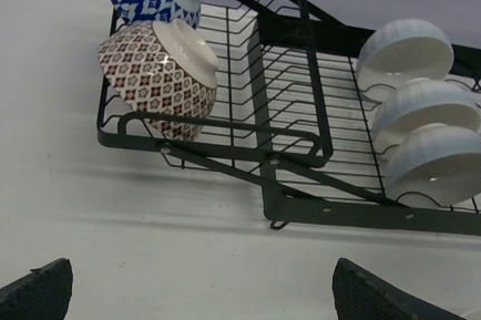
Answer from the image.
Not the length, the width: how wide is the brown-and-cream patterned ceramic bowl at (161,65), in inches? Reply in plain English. A gripper closing on the brown-and-cream patterned ceramic bowl at (161,65) needs an opening of about 3.7 in.
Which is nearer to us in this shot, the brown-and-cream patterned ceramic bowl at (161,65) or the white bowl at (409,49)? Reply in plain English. Of the brown-and-cream patterned ceramic bowl at (161,65) and the white bowl at (409,49), the lower depth value goes to the brown-and-cream patterned ceramic bowl.
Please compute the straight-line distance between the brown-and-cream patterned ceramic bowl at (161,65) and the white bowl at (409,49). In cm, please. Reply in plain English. A straight line from the brown-and-cream patterned ceramic bowl at (161,65) to the white bowl at (409,49) would be 35.9 cm long.
